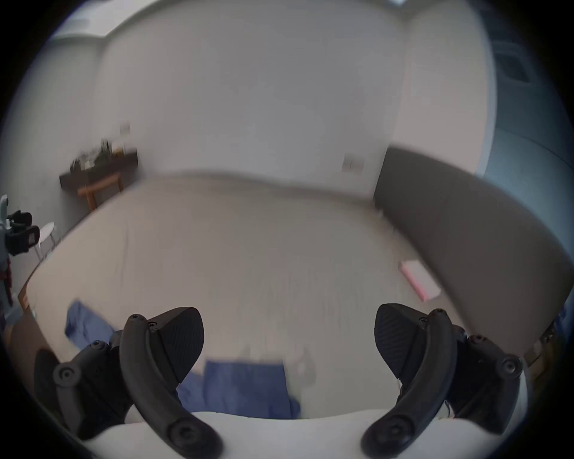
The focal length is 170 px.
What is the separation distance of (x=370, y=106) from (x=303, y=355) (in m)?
1.546

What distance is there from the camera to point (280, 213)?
3.006 ft

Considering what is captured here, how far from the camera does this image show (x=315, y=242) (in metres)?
0.746

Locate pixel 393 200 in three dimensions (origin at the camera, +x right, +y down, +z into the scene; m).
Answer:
(0.757, -0.206, 1.039)

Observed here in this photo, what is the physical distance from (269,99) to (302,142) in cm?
41.1

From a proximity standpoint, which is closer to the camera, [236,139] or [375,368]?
[375,368]

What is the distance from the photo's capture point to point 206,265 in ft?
1.737

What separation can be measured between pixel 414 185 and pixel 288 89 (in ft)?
3.519

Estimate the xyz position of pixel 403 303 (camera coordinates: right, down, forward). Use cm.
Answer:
(42.8, 26.8, 49.2)

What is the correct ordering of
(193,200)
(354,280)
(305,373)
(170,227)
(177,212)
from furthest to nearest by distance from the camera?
(193,200) > (177,212) > (170,227) > (354,280) > (305,373)

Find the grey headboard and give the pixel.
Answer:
[466, 235]

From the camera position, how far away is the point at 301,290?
0.511 meters

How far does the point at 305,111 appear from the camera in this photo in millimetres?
1048

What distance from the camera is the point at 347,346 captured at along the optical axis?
362 millimetres

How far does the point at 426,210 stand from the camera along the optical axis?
718 millimetres

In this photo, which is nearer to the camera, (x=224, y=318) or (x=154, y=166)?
(x=224, y=318)

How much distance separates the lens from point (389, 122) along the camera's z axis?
40.96 inches

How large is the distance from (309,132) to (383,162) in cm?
66.4
